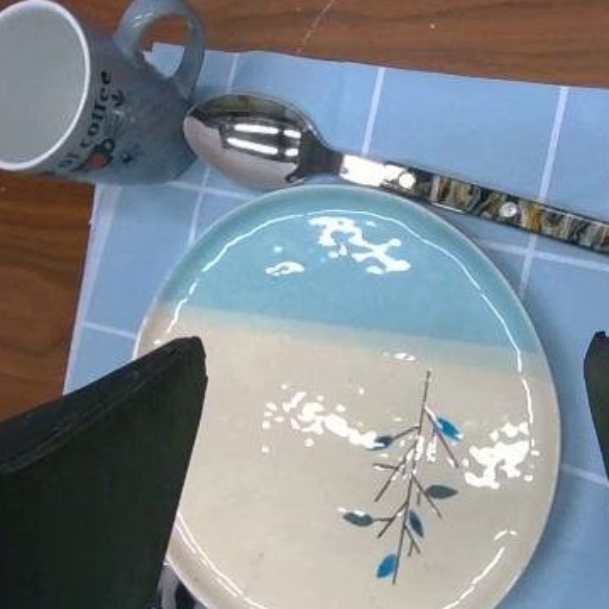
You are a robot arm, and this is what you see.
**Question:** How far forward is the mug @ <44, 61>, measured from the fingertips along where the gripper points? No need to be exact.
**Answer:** 6 inches

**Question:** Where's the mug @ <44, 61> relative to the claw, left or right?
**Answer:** left

